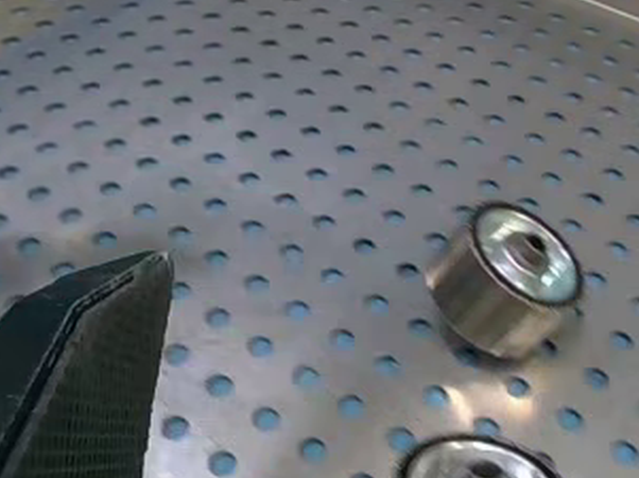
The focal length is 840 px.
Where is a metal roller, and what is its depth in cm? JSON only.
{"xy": [506, 283], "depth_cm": 20.5}
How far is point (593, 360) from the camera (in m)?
0.22
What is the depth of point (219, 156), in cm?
27.2
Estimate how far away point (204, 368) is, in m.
0.21
